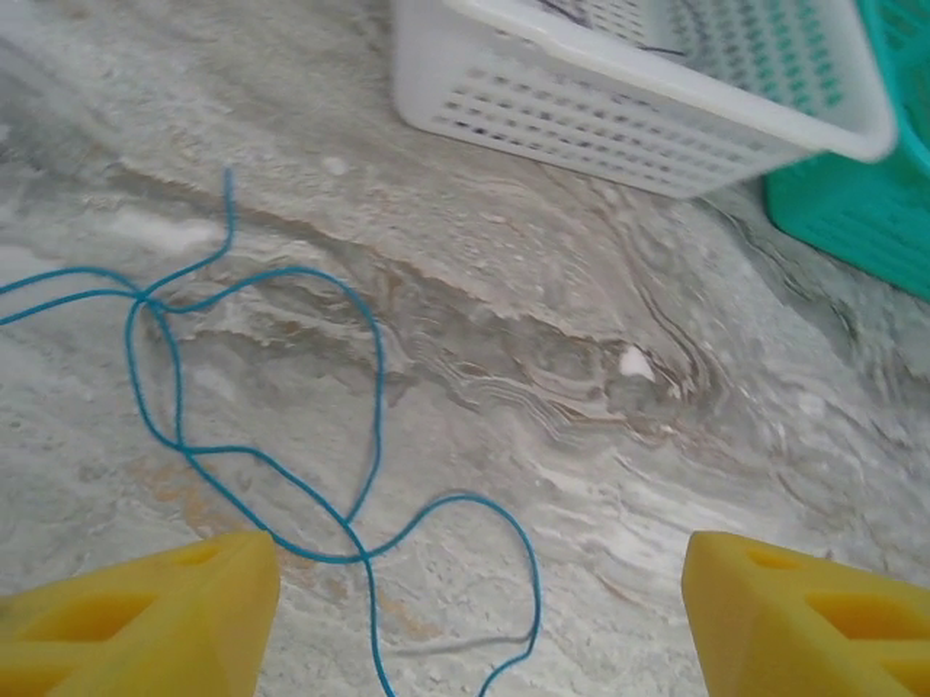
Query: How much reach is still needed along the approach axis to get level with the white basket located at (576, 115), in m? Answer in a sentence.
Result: For the fingertips to be even with the white basket located at (576, 115), the arm must advance 0.211 m.
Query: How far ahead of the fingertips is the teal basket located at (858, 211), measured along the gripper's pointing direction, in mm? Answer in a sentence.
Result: Along the tool axis, the teal basket located at (858, 211) sits beyond the tool tip by 280 mm.
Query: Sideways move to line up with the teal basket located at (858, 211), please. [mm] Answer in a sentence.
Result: The lateral offset of the teal basket located at (858, 211) from the gripper fingertips is 230 mm right.
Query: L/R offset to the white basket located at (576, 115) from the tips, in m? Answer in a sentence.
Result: Measured left/right from the fingertips, the white basket located at (576, 115) sits 0.044 m right.
